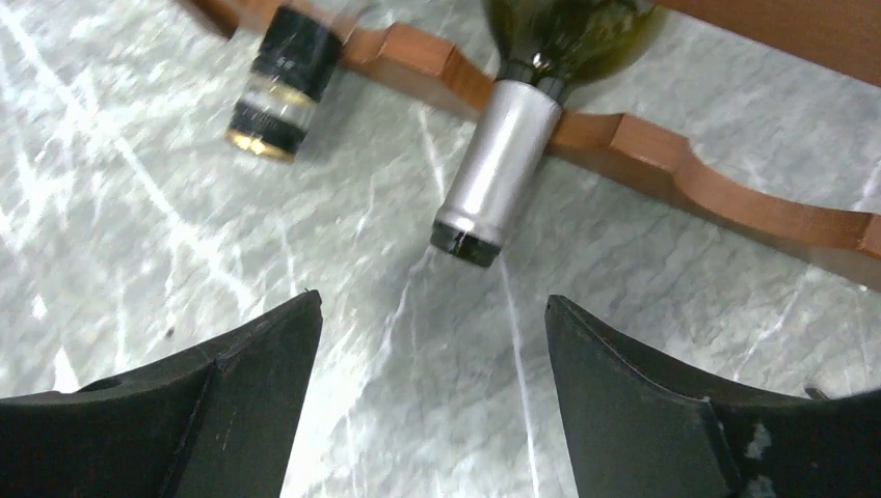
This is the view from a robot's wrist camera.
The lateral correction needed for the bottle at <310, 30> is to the left.
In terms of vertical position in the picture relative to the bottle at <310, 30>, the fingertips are further down.
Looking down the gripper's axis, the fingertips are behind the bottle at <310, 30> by 95 millimeters.
